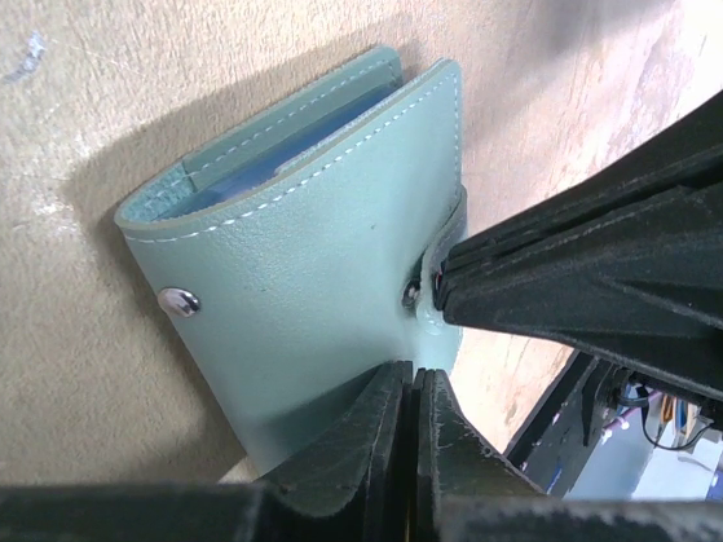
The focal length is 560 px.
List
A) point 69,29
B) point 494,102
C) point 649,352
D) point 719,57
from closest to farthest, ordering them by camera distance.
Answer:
point 69,29, point 649,352, point 494,102, point 719,57

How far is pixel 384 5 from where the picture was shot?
0.13 meters

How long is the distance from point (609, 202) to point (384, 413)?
6.6cm

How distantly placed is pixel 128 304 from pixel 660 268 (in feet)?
0.34

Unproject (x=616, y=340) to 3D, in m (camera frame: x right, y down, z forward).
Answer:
(0.063, 0.017, 0.130)

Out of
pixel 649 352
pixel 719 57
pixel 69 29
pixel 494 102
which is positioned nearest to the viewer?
pixel 69 29

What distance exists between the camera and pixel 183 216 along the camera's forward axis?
0.299 feet

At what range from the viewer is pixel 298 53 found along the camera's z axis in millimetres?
114

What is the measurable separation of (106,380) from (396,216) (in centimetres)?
6.4

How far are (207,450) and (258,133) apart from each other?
2.72 inches

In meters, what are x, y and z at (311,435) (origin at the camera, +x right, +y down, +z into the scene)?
(-0.011, 0.038, 0.132)

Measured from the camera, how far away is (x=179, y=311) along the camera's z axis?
9.9 cm

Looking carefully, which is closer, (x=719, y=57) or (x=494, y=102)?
(x=494, y=102)

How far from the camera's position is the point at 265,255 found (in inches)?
3.92

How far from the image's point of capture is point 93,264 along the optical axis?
9.6 cm

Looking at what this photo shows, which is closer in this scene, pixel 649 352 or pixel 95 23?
pixel 95 23

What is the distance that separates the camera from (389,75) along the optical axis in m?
0.13

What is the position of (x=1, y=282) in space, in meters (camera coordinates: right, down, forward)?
(-0.051, 0.002, 0.088)

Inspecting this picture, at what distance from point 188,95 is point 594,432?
0.41 meters

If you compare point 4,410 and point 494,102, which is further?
point 494,102

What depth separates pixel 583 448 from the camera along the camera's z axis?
420 mm

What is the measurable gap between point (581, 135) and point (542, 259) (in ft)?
0.49

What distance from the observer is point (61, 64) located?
0.278ft
